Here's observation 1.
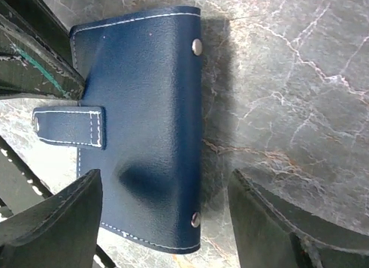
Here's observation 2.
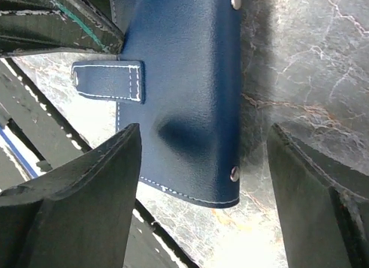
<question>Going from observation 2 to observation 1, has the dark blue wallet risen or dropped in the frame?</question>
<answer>dropped</answer>
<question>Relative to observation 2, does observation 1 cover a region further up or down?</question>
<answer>up</answer>
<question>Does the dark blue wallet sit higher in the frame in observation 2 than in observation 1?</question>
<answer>yes</answer>
